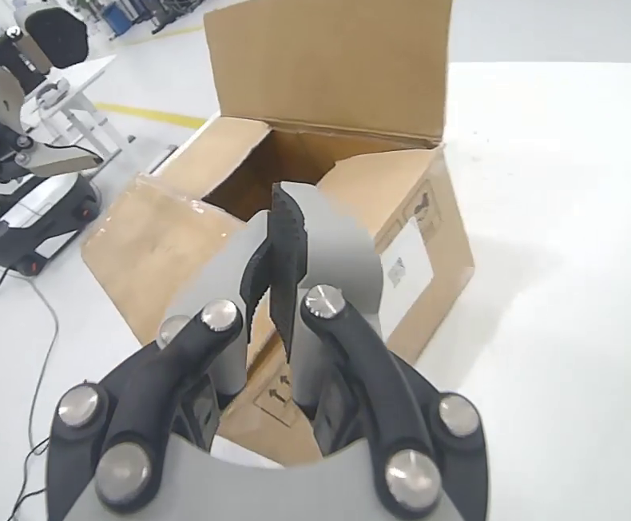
range the surface at x=169, y=104 to the surface at x=28, y=263: 157.3 cm
the surface at x=525, y=451 depth from viewpoint: 29.2 cm
the surface at x=525, y=451 to the surface at x=184, y=453 dist: 30.3 cm
nearest to cam (the surface at x=45, y=45|the surface at x=169, y=104): The surface at x=45, y=45
true distance the surface at x=492, y=93 to the surface at x=45, y=45: 51.4 cm
the surface at x=176, y=59 depth estimate: 349.8 cm
range to the surface at x=184, y=453: 6.3 cm
